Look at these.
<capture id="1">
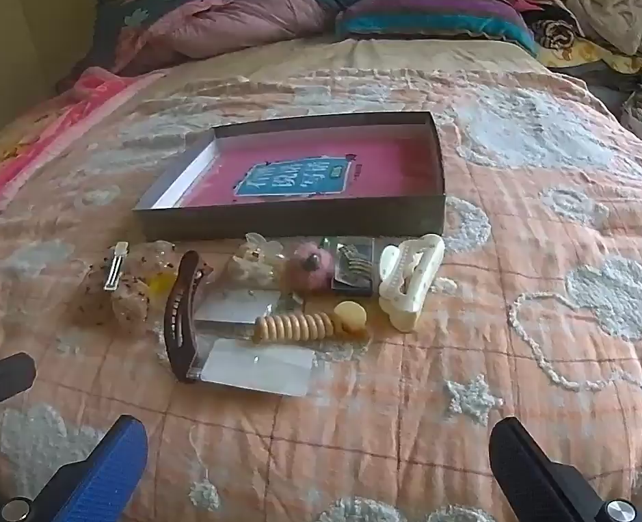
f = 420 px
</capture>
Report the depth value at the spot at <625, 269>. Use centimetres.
29.8

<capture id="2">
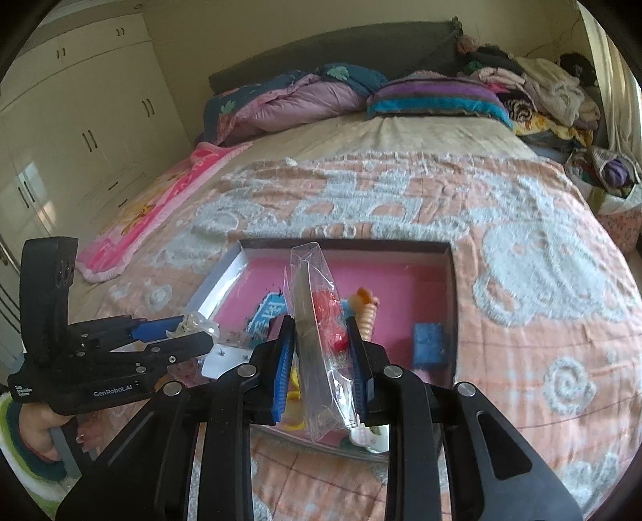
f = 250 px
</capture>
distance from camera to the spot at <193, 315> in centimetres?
18.5

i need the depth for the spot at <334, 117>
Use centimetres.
107.5

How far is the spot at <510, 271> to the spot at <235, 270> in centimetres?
38.2

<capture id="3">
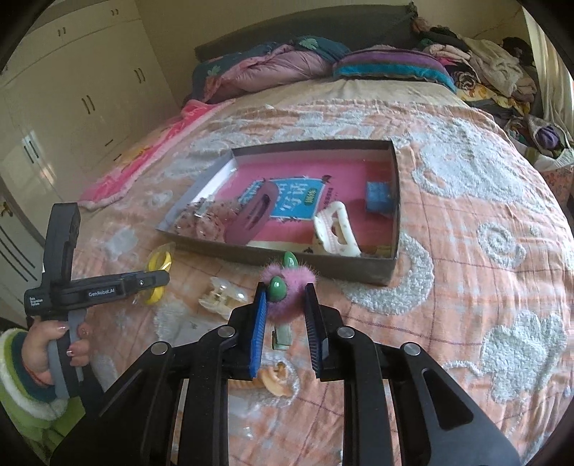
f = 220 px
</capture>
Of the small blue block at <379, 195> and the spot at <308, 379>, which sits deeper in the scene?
small blue block at <379, 195>

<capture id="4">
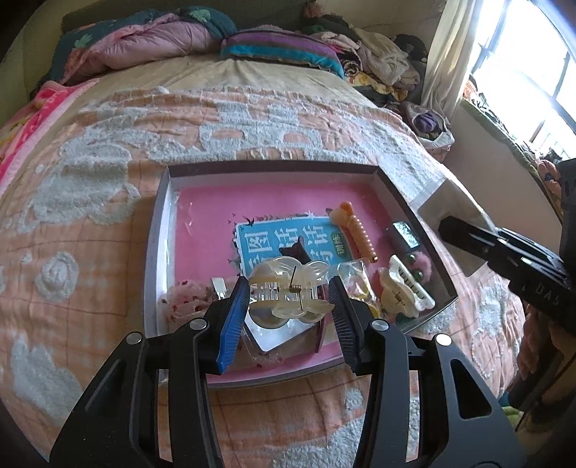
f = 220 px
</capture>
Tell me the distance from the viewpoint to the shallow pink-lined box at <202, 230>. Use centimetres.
22.4

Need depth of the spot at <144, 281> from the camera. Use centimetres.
14.1

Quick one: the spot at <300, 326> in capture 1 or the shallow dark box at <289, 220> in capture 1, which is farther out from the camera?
shallow dark box at <289, 220> in capture 1

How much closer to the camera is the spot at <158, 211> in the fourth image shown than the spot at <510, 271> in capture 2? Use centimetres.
4.3

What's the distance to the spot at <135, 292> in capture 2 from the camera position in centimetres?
40.8

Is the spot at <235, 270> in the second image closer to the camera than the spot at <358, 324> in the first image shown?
no

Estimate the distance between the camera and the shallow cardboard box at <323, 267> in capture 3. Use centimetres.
19.2

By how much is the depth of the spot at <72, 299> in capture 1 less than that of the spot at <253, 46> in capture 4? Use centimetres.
36.8

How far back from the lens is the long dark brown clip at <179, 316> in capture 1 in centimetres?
29.4

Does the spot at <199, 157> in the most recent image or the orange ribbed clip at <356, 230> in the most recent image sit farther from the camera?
spot at <199, 157> in the most recent image

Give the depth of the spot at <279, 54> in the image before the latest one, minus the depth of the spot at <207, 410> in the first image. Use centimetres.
73.3

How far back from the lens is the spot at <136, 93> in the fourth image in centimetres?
38.1

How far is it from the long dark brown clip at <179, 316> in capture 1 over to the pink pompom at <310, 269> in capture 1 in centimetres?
10.2

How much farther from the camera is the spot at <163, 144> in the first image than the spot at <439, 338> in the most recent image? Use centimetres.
57.2

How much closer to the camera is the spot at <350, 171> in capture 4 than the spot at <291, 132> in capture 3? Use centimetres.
17.1

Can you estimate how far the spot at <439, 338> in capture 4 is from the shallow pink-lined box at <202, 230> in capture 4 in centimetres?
22.3

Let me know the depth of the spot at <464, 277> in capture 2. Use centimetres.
25.1

